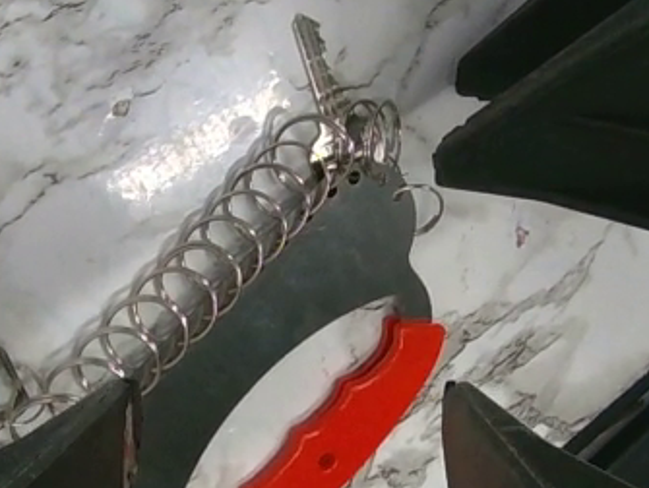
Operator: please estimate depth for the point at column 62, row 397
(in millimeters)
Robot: About 199 mm.
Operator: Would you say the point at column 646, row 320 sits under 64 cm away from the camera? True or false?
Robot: true
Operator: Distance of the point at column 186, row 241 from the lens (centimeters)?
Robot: 20.8 cm.
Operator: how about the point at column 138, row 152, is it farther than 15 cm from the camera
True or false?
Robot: true
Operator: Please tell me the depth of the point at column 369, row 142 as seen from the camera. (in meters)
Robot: Maybe 0.234 m.
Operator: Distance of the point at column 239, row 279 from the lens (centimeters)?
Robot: Its depth is about 21.5 cm.
